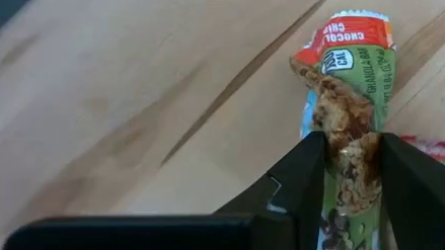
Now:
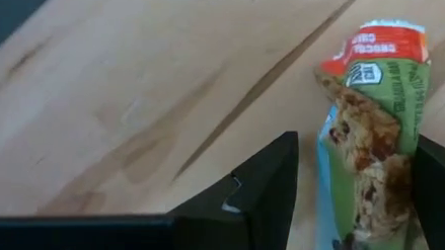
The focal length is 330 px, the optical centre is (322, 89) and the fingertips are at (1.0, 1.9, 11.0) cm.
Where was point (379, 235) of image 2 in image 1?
[360, 208]
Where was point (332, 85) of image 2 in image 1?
[309, 73]
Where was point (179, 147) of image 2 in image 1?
[165, 135]
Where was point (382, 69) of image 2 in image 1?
[353, 55]
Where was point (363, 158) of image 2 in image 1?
[342, 137]
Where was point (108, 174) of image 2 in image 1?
[98, 161]
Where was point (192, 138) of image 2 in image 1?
[176, 127]
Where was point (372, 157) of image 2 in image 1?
[350, 136]
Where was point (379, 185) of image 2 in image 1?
[358, 161]
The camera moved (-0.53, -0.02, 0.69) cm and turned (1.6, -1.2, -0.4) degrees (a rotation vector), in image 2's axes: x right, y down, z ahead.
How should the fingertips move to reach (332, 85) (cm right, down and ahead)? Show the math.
Match in image 1: (309, 73)
Lens distortion: small
With the camera's turn undone = (309, 73) rotated by (-1.6, 1.2, 0.4) degrees = (316, 82)
Parallax in x = 316 - 332 = -16 px
Pixels from centre = 316 - 322 = -6 px
Depth = (focal length * move right - pixels from centre * move ahead) / parallax = (330 * (-0.53) - (-6) * 0.69) / (-16) = (-174.9 - (-4.14)) / (-16) = -170.76 / (-16) = 10.7 cm
Right of the camera = (x - centre x) * depth / focal length = (332 - 322) * 10.7 / 330 = 0.3 cm
Down from the camera = (y - centre y) * depth / focal length = (85 - 89) * 10.7 / 330 = -0.1 cm
From the fingertips = (right, down, depth) - fingertips = (0.3, -0.1, 10.7) - (1.0, 1.9, 11.0) = (-0.7, -2.0, -0.3) cm
If I closed now, would that point be between the fingertips? no
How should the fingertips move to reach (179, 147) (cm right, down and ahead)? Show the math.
Match in image 1: (165, 135)
Lens distortion: small
With the camera's turn undone = (165, 135) rotated by (-1.6, 1.2, 0.4) degrees = (172, 143)
Parallax in x = 172 - 179 = -7 px, too small to triangulate
Depth ≈ 10.5 cm
Right of the camera = (x - centre x) * depth / focal length = (179 - 322) * 10.5 / 330 = -4.5 cm
Down from the camera = (y - centre y) * depth / focal length = (147 - 89) * 10.5 / 330 = 1.8 cm
From the fingertips = (right, down, depth) - fingertips = (-4.5, 1.8, 10.5) - (1.0, 1.9, 11.0) = (-5.5, -0.1, -0.5) cm
If I closed now, would that point be between the fingertips? no
